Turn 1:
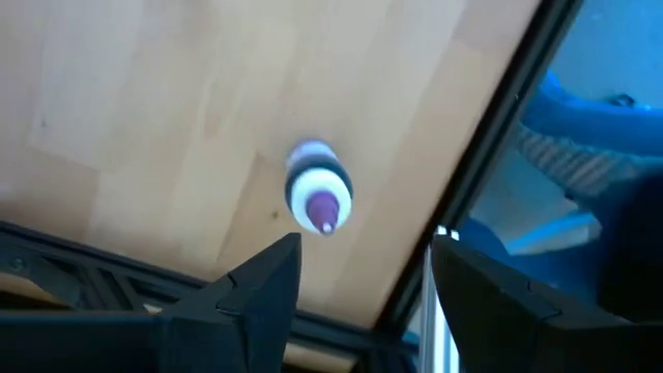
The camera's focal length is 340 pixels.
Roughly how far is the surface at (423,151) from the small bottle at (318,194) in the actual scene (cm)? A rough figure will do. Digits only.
13
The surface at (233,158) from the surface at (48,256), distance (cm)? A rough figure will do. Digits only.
14
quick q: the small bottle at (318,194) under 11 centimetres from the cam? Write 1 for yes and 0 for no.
0
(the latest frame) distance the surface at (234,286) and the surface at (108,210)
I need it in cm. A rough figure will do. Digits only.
22
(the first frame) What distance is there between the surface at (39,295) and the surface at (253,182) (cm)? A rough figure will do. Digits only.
18
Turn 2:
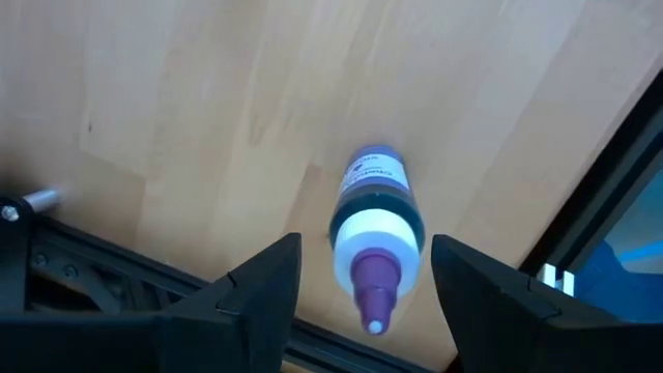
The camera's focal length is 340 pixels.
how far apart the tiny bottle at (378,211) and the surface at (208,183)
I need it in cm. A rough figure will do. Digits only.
13
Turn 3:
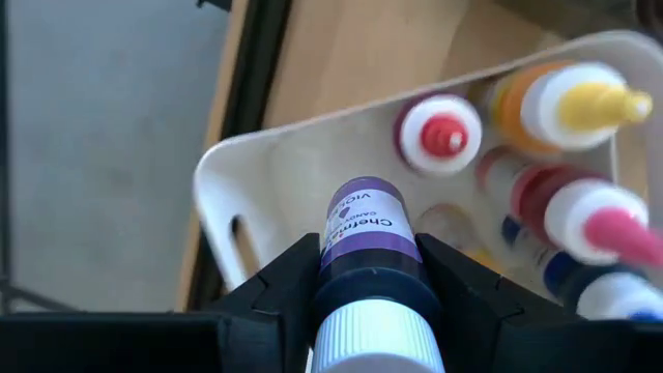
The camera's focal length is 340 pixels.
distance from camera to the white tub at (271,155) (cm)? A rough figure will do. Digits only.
23
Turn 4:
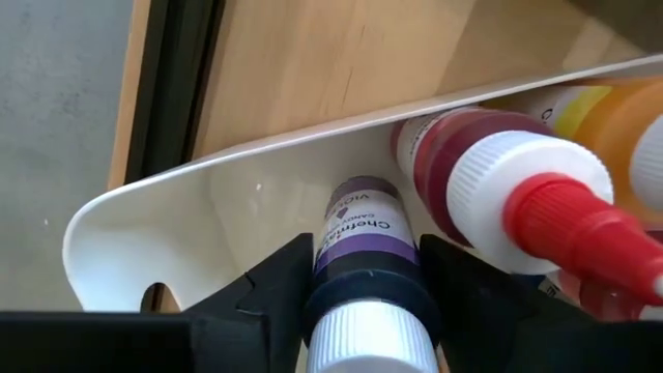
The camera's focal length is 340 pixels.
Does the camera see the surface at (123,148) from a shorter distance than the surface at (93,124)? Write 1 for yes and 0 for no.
1
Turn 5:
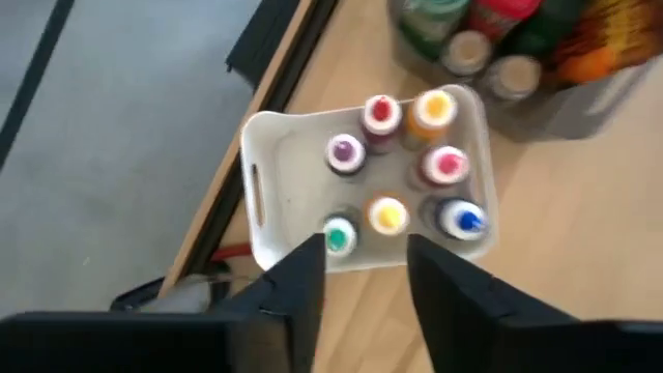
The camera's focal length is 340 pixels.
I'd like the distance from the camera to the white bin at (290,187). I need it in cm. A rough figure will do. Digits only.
35
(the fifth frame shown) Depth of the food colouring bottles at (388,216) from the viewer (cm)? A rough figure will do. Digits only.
24
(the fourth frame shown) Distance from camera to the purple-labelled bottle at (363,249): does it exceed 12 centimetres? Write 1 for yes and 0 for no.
0
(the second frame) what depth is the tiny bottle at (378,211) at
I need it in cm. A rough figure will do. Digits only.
11
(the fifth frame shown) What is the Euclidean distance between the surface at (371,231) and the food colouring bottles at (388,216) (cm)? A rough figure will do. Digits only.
10
